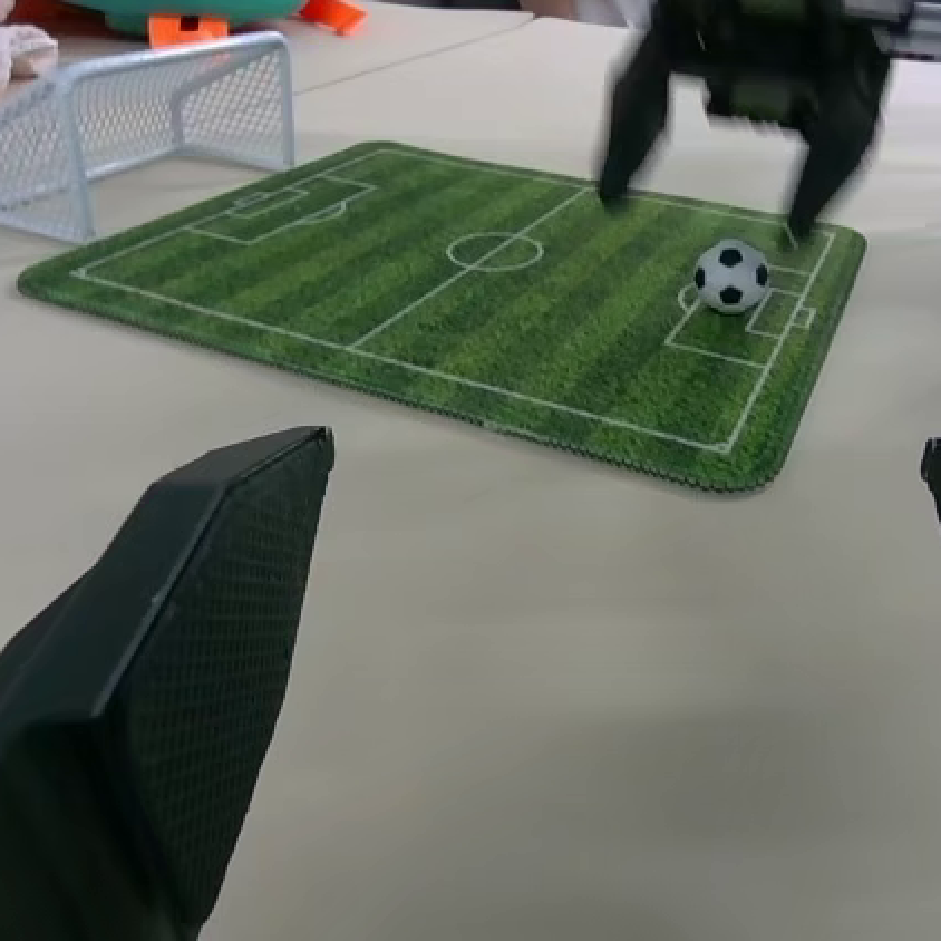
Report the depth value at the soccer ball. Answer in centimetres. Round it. 27 centimetres.
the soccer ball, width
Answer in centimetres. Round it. 2 centimetres.
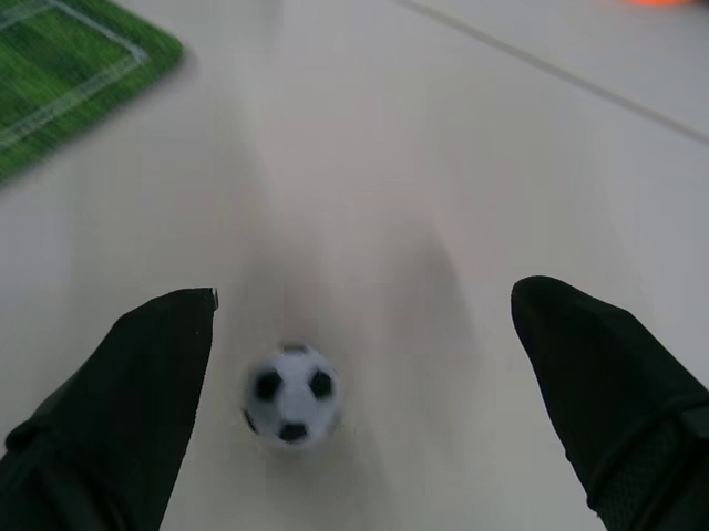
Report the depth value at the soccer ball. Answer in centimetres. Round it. 9 centimetres.
